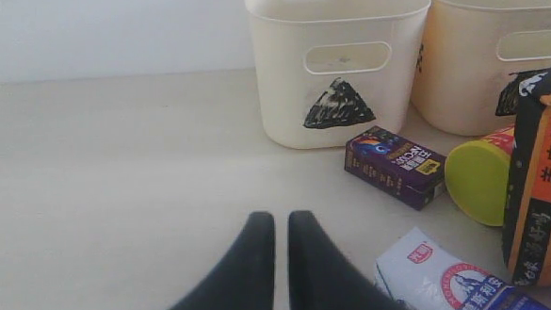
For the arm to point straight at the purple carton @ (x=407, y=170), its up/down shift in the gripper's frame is 93 mm down.
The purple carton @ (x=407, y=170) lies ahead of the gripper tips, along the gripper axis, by 260 mm.
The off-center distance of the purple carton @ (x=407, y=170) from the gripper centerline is 105 mm to the right.
